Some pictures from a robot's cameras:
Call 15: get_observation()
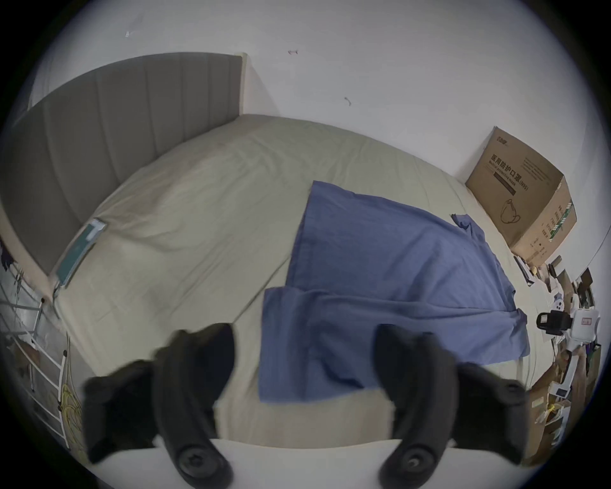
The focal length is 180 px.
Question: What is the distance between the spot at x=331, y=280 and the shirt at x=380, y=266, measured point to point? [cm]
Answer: about 9.1 cm

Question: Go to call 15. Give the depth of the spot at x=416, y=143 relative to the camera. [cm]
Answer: about 81.4 cm

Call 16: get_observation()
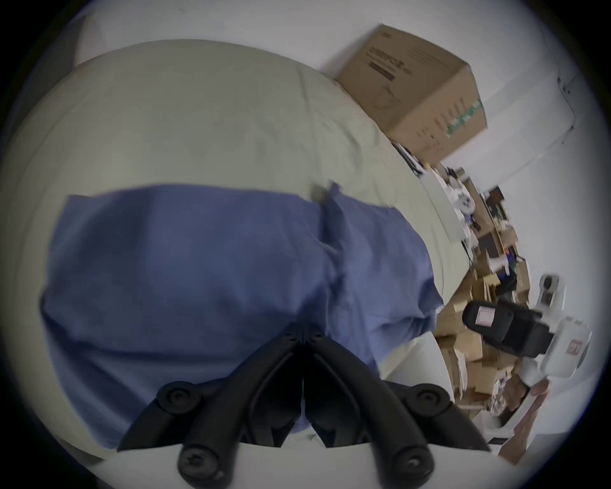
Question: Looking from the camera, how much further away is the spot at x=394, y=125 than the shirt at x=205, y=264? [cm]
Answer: about 43.7 cm

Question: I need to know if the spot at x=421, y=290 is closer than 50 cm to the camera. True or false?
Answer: true

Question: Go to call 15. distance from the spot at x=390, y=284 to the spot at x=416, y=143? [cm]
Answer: about 100.3 cm

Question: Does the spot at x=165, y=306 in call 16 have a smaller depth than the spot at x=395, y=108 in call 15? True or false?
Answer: true

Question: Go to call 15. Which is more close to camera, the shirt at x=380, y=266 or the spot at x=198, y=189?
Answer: the shirt at x=380, y=266

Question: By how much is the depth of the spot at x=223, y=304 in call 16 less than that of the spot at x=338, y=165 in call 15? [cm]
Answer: 37.5 cm

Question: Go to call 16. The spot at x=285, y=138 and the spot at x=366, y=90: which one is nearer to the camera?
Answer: the spot at x=285, y=138

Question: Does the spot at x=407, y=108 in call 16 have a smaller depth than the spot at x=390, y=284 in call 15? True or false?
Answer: false

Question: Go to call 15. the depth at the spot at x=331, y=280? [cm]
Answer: about 23.9 cm

